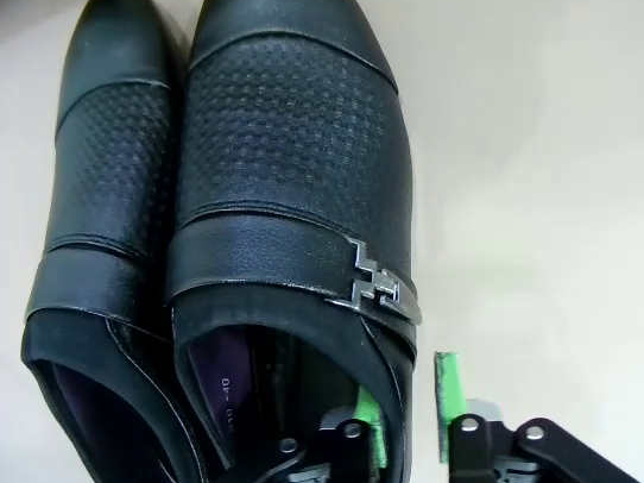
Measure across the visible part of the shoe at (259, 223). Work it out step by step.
True size: about 8.0 cm
Edges: (175, 217), (410, 234)
Apparent size = sqrt((410 - 175)^2 + (234 - 217)^2) = 236 px
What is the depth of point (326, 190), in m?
0.133
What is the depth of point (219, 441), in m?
0.125
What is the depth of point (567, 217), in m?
0.198
